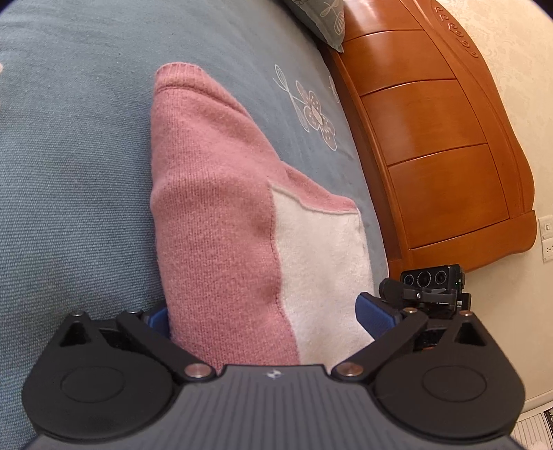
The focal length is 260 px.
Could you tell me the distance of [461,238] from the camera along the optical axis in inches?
24.73

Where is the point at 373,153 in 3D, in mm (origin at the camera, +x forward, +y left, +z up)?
(721, -304, 246)

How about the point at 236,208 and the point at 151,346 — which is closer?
the point at 151,346

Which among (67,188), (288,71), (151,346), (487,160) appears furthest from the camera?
(487,160)

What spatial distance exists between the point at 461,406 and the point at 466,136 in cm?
89.3

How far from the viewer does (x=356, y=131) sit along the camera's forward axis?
2.449ft

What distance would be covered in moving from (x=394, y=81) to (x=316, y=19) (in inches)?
13.02

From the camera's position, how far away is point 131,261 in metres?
0.117

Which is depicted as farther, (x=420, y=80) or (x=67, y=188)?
(x=420, y=80)

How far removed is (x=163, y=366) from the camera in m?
0.062

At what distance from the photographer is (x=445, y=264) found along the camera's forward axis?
2.119ft

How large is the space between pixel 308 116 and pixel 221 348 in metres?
0.422

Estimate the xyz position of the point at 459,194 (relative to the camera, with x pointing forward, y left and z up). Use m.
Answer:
(0.630, -0.562, 0.124)

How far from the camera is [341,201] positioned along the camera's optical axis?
0.858 ft

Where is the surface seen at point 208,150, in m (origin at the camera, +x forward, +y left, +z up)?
(0.110, 0.029, 0.038)

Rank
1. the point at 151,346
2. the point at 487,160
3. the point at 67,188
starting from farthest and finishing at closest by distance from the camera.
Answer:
the point at 487,160, the point at 67,188, the point at 151,346

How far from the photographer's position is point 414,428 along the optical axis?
3.8cm

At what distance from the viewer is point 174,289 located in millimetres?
101

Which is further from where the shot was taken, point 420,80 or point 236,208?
point 420,80

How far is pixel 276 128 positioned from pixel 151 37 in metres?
0.182

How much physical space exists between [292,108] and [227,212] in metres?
0.318

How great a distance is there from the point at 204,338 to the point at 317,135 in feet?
1.367

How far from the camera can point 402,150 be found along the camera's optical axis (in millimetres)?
696
